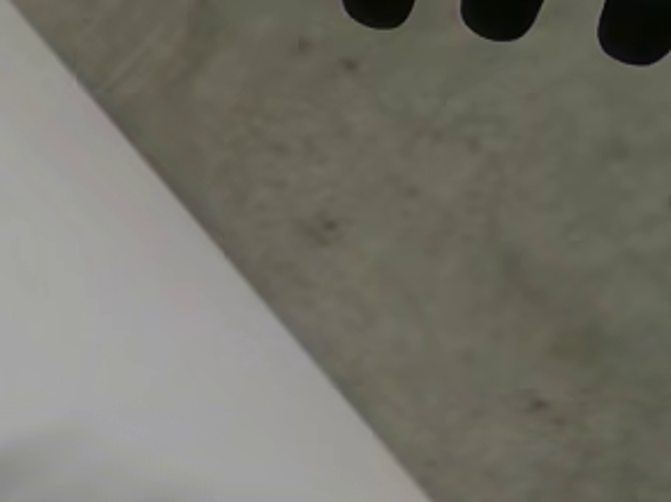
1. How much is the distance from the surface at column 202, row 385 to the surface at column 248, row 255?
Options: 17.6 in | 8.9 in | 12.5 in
8.9 in
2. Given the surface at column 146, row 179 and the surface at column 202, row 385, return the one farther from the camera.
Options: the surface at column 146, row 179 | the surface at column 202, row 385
the surface at column 146, row 179
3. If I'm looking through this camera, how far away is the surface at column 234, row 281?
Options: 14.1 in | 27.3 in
27.3 in
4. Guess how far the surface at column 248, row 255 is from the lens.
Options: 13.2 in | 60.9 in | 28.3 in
28.3 in
